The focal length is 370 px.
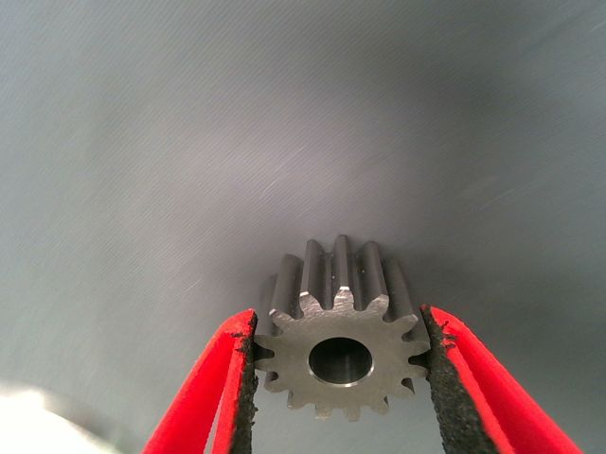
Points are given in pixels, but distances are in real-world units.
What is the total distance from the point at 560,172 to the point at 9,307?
0.17m

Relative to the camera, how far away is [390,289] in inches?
3.47

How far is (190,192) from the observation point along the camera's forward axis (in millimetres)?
99

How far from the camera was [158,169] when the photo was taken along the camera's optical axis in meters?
0.10

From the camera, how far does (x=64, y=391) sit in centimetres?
13.0

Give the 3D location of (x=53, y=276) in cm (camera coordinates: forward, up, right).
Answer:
(11.2, -1.3, -7.8)

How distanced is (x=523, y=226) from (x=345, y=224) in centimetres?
5.0

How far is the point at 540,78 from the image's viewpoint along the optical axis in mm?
85

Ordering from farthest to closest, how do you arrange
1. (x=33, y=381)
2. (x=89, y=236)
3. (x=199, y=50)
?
(x=33, y=381) → (x=89, y=236) → (x=199, y=50)

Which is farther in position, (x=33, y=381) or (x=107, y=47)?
(x=33, y=381)

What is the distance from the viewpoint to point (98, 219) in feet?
0.34

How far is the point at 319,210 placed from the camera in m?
0.10

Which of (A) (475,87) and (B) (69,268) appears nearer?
(A) (475,87)

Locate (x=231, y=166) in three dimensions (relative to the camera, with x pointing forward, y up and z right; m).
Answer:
(0.096, 0.018, -0.019)

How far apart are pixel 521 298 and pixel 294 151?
0.270 feet

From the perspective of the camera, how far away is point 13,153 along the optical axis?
9.5 centimetres

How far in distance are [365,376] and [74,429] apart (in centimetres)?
12.3

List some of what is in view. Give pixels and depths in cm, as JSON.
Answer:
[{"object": "small grey metal spur gear", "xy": [343, 352], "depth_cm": 9.3}]
